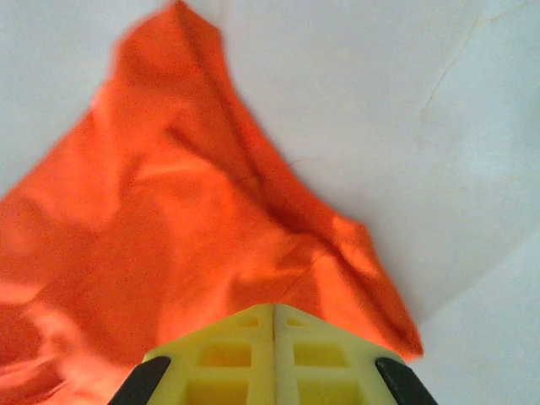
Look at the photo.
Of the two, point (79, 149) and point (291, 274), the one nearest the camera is point (291, 274).
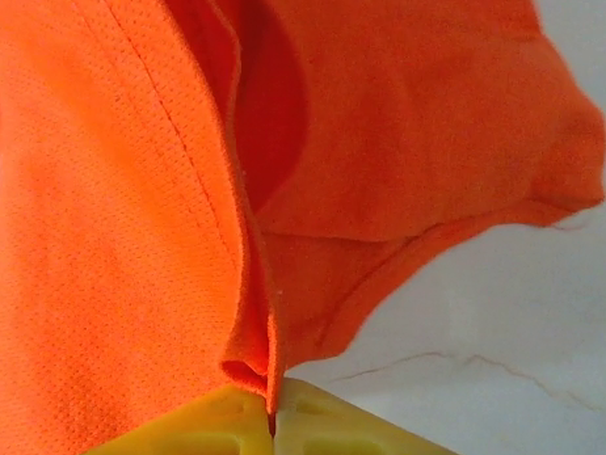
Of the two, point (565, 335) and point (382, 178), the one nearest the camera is point (382, 178).
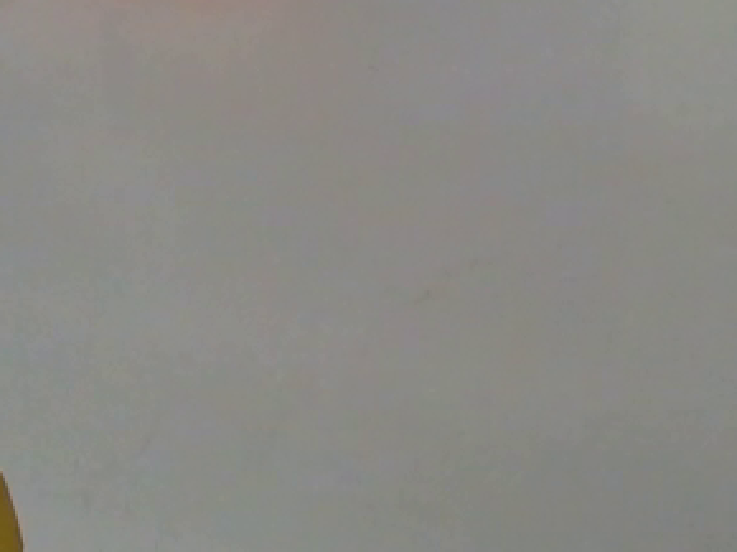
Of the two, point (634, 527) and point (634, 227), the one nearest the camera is point (634, 527).
